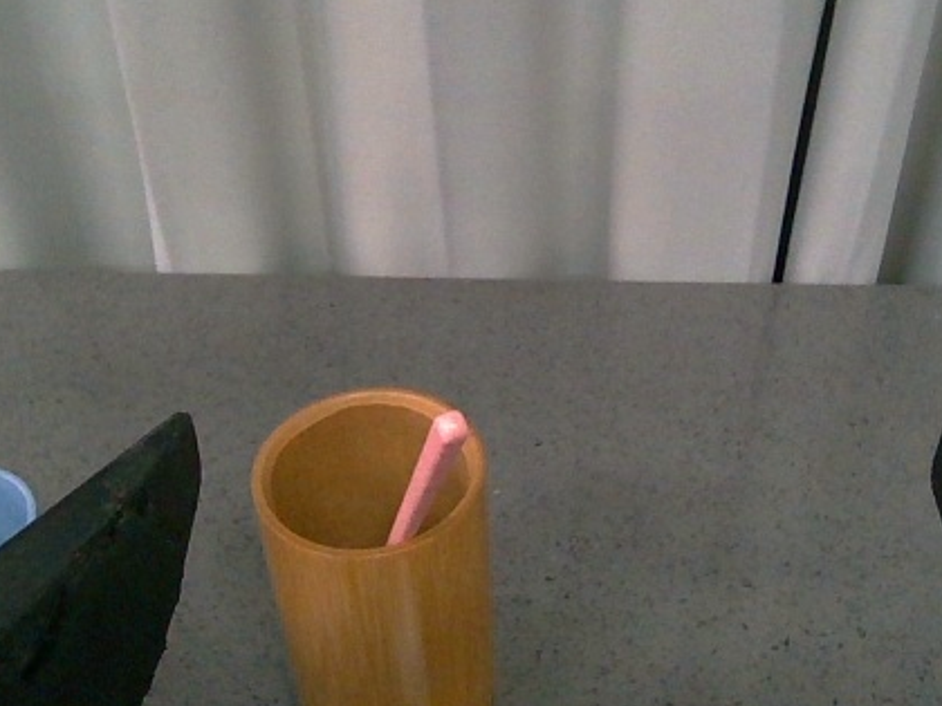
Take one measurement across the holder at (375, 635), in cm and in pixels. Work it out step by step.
Real size ~ 7.3 cm
Edge pixels: (271, 582), (488, 574)
Apparent size = sqrt((488 - 271)**2 + (582 - 574)**2) = 217 px
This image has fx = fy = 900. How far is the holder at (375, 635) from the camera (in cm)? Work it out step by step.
Distance from the camera = focal length * real size / apparent size = 900 * 7.3 / 217 = 30.3 cm
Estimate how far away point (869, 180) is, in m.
0.593
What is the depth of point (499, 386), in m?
0.539
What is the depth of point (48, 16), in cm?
59.0
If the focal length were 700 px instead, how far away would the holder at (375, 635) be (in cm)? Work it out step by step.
Distance from the camera = focal length * real size / apparent size = 700 * 7.3 / 217 = 23.5 cm
